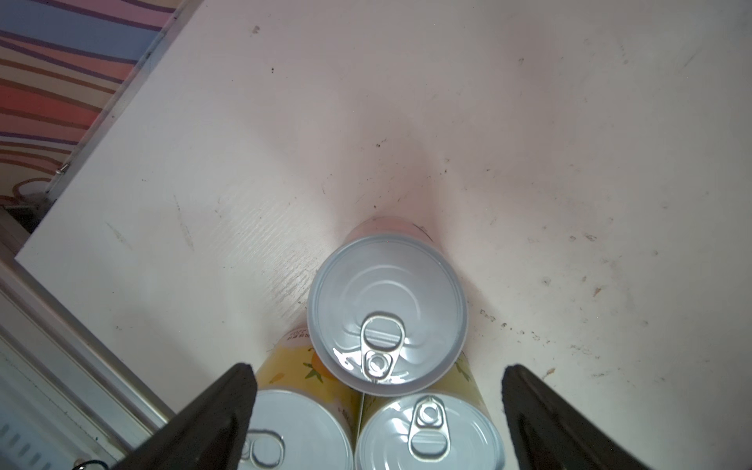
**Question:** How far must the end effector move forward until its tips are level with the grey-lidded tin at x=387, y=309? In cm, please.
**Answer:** I'd say 3.3cm.

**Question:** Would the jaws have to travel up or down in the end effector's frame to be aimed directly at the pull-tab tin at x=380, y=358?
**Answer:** The gripper should go down.

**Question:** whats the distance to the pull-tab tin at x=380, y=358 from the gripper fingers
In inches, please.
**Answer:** Close to 1.3in.

